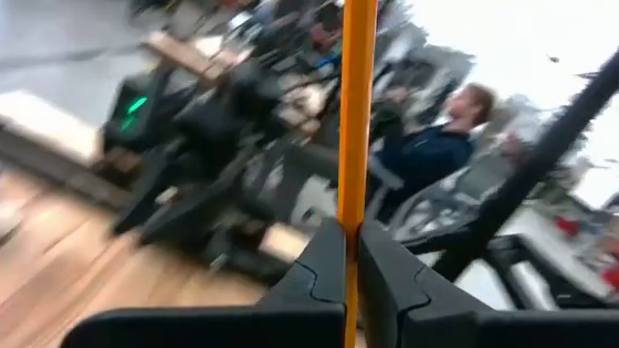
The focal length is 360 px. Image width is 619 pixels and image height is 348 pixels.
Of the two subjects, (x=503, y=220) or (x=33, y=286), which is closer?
(x=33, y=286)

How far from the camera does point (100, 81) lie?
9.610 feet

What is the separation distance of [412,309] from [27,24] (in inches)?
162.00

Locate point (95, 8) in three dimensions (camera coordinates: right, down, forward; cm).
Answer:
(-258.8, -200.8, 440.9)

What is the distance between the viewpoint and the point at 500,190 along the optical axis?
1.604ft

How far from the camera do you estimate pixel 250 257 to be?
582 mm

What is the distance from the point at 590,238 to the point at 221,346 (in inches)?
206.48

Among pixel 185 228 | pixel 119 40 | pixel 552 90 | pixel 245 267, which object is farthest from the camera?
pixel 119 40

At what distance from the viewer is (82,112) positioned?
95.21 inches

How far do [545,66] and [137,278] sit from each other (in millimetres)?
4341

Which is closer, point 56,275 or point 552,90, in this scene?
point 56,275

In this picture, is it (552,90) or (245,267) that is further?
(552,90)

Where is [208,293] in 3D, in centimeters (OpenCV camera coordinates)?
(-14.3, 16.9, 50.9)

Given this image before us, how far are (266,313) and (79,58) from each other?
12.398 ft

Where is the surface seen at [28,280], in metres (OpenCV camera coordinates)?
(-0.308, 0.117, 0.400)

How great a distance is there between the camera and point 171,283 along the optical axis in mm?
493

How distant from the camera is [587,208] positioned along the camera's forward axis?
163.46 inches

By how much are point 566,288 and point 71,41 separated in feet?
13.073

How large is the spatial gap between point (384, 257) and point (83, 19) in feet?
15.838

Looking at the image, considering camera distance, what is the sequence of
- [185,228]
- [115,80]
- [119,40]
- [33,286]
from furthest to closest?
[119,40]
[115,80]
[33,286]
[185,228]

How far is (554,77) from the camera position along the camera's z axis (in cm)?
363.3

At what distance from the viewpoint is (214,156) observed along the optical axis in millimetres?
358

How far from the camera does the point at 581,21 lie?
11.287 feet
